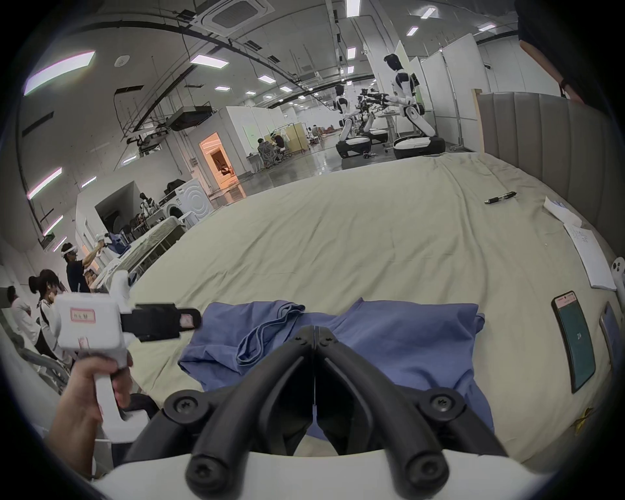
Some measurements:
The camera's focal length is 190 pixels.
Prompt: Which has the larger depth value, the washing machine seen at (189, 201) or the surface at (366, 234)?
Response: washing machine seen at (189, 201)

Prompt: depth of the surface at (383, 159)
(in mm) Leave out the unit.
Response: 2713

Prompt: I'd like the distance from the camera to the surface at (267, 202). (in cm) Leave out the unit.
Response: 89.3

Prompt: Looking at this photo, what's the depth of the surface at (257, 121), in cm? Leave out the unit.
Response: 681.7

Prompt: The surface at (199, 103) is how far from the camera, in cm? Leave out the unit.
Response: 502.4

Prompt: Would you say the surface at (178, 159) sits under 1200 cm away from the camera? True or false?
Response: True

